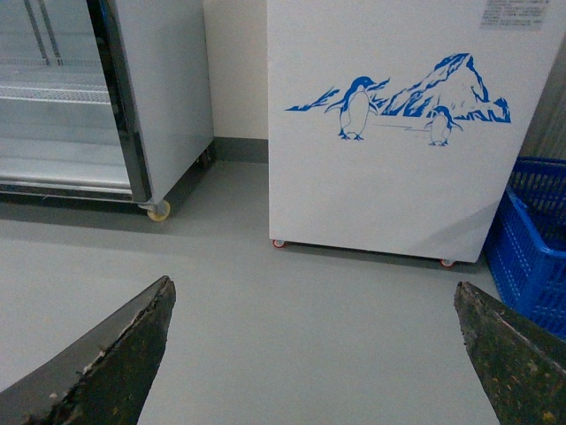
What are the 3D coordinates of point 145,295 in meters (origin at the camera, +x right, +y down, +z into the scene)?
(-0.034, 0.019, 0.087)

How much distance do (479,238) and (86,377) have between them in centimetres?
85.3

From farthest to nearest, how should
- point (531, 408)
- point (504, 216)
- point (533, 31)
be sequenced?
point (504, 216) > point (533, 31) > point (531, 408)

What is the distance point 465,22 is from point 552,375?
26.28 inches

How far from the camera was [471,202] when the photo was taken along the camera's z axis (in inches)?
28.89

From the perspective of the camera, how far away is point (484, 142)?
0.667 metres

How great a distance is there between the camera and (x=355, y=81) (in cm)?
65.6

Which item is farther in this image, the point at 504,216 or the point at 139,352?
the point at 504,216

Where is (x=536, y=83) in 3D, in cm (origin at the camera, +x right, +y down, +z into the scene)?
(43.5, -23.0, 60.0)

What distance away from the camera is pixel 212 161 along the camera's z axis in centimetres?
142.9

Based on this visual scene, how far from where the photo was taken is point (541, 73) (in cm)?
59.1

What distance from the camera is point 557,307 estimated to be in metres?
0.662

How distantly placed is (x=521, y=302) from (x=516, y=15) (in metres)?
0.506

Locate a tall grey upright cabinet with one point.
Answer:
(159,88)

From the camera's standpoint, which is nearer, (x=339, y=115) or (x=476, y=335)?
(x=476, y=335)

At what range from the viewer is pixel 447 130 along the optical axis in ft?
2.193

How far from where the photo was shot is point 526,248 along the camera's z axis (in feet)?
2.226

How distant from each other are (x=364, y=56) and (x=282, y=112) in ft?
0.611
